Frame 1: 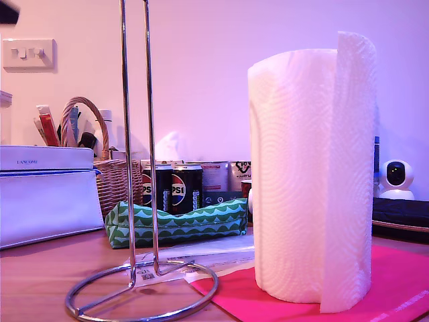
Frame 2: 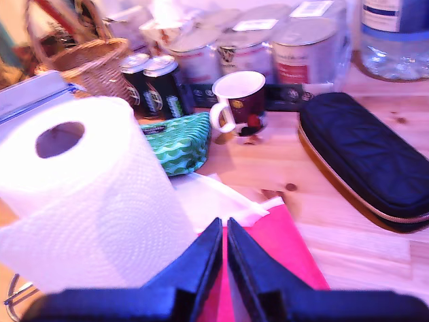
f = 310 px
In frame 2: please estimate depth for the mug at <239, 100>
The depth of the mug at <239, 100> is 46.2 centimeters.

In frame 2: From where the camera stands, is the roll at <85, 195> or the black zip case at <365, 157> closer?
Checking the roll at <85, 195> against the black zip case at <365, 157>, the one with less depth is the roll.

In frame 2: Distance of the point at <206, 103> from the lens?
The z-distance from the camera to the point at <206, 103> is 60.3 centimeters.

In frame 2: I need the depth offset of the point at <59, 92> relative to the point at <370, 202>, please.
Depth-wise, the point at <59, 92> exceeds the point at <370, 202> by 23.7 centimeters.

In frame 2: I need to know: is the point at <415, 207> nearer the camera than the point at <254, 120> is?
yes

